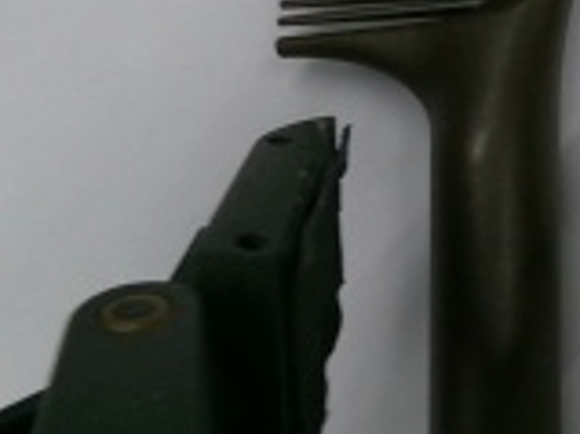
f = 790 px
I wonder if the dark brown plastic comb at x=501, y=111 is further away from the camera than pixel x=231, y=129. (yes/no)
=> no
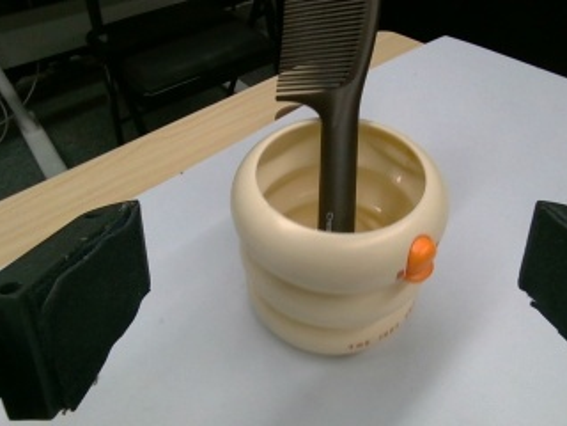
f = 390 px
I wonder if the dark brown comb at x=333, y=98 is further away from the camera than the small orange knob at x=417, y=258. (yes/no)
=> yes
